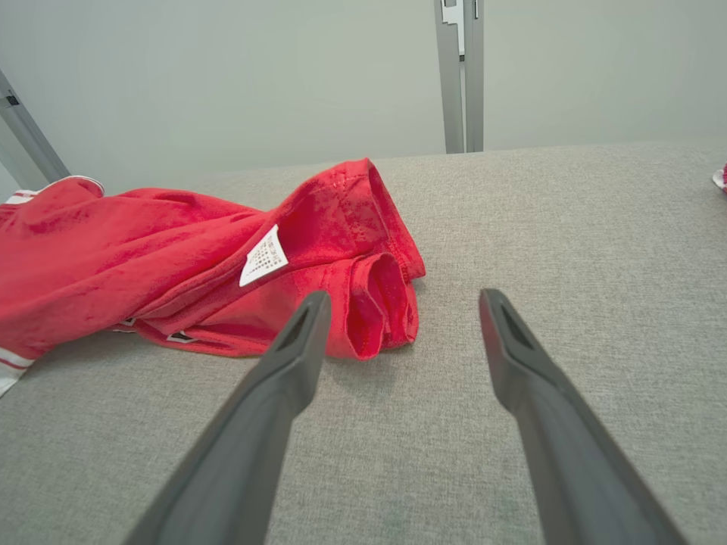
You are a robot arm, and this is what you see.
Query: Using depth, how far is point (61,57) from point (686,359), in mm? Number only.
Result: 1141
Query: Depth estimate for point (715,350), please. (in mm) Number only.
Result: 176
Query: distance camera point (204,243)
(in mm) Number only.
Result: 246
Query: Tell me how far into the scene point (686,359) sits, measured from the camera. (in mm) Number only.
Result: 177
